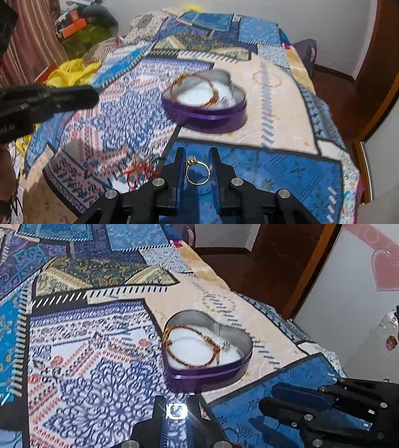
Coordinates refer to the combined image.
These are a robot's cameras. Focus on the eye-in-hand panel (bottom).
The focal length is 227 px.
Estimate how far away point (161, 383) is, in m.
0.234
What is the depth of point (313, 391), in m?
0.171
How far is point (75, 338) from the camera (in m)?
0.262
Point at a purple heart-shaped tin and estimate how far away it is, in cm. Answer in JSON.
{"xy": [207, 372], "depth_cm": 21.1}
